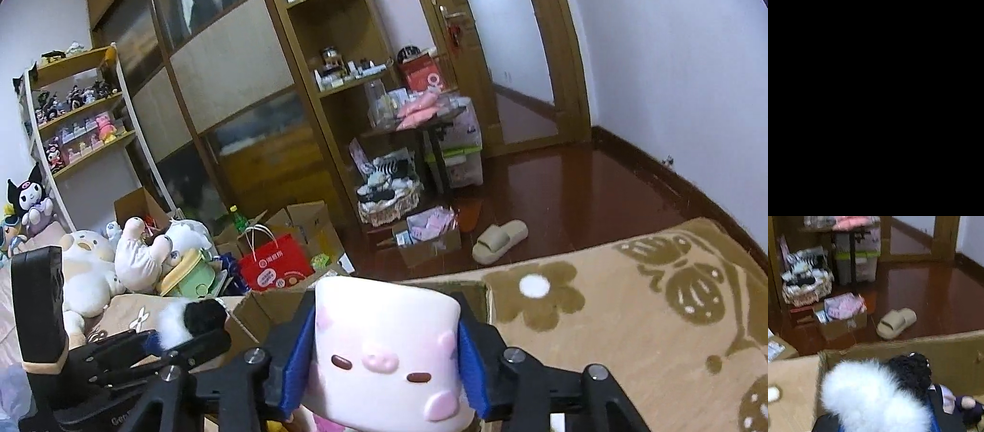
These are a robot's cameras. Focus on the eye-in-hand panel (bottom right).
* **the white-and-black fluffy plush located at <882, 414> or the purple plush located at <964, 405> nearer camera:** The white-and-black fluffy plush
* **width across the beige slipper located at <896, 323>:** 11.5 centimeters
